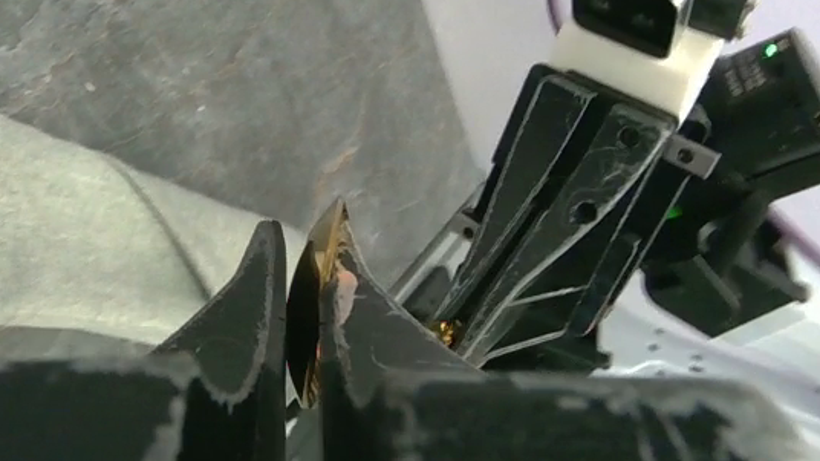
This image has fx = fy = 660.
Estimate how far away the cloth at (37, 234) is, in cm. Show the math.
Real span: about 8.1 cm
Endpoints: (1, 326), (74, 145)
Span in the image = sqrt((74 - 1)^2 + (326 - 145)^2) = 195 px
Depth = focal length * real span / span in the image = 660 * 8.1 / 195 = 27.4 cm
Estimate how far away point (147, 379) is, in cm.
3.4
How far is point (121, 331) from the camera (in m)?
0.303
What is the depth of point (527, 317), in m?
0.271
